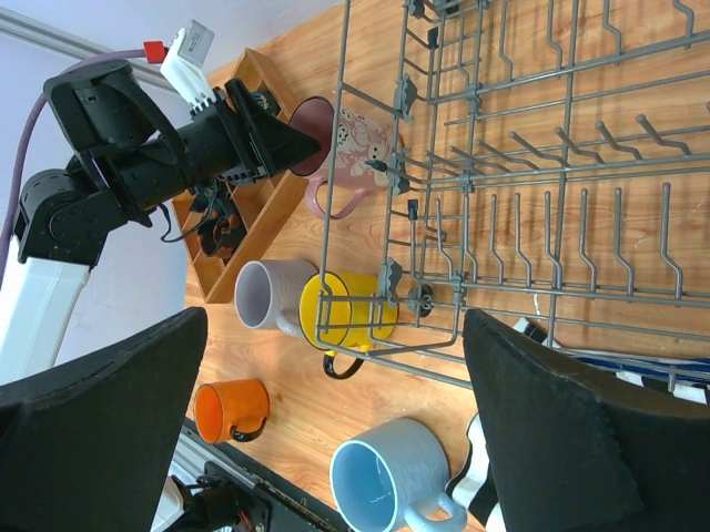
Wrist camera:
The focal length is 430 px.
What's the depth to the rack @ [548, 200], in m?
0.377 meters

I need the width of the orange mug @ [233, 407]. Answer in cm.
8.2 centimeters

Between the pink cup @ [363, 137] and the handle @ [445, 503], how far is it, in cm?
38.6 centimeters

